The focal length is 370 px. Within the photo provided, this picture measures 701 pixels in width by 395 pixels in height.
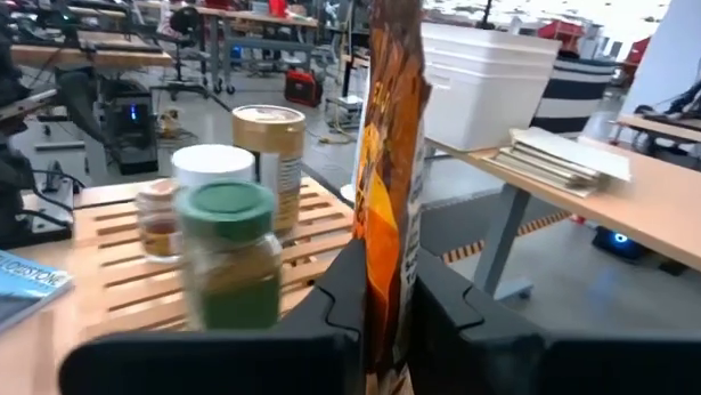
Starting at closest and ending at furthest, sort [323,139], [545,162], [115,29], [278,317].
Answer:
[278,317] < [545,162] < [115,29] < [323,139]

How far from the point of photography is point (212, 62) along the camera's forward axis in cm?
451.3

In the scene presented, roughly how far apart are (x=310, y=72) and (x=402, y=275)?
4.918 meters

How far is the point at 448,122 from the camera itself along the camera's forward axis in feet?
3.523

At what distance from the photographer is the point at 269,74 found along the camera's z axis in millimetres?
5440

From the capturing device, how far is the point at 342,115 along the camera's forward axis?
409.3 centimetres

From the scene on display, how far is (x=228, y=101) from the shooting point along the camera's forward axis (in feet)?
14.315

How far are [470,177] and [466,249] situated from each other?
3.924 feet

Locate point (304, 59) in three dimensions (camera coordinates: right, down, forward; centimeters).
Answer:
(-63.4, -190.0, 509.5)

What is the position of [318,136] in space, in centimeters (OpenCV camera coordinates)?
(-31.7, -60.2, 364.8)

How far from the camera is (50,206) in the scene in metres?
0.586

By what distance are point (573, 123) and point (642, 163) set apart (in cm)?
24.7

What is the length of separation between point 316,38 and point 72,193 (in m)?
4.818

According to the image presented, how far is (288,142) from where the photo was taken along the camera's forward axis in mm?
294

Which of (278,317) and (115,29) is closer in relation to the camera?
(278,317)

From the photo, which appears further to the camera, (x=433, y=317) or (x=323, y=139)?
(x=323, y=139)

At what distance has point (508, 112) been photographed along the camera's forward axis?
3.552 feet

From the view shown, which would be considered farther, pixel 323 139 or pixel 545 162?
pixel 323 139

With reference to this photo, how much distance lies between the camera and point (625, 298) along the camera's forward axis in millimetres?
1873

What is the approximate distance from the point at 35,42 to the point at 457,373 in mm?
2233

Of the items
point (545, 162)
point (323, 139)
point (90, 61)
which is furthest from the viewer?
point (323, 139)

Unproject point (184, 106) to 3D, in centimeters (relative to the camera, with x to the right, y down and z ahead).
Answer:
(-177.8, -96.7, 389.9)

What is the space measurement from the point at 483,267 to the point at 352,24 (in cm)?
314.9
